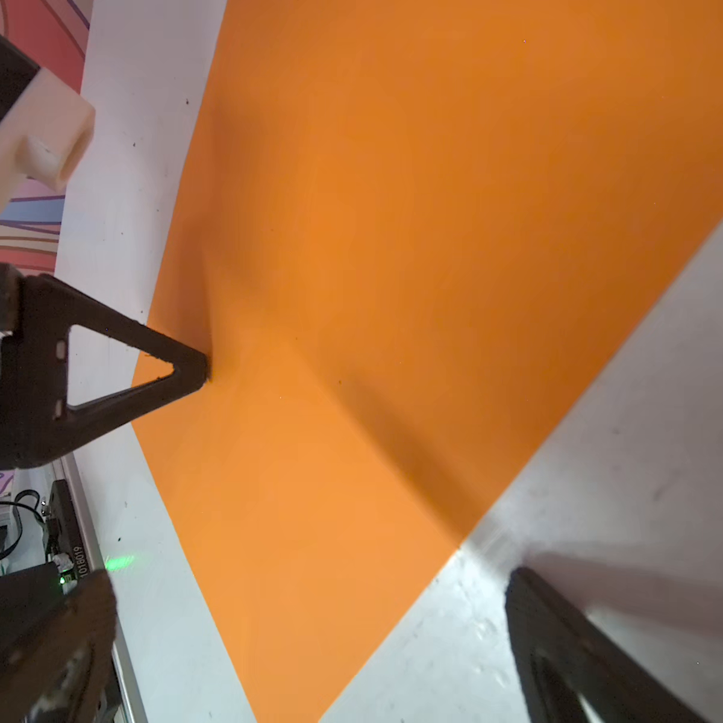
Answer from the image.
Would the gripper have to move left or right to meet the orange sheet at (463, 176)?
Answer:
Right
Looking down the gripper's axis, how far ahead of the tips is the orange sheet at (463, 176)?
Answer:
55 mm
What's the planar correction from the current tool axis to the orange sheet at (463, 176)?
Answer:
Right by 38 mm, up by 81 mm
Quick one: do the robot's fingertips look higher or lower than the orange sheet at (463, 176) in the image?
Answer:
Lower
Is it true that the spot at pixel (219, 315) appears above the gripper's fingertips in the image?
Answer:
Yes
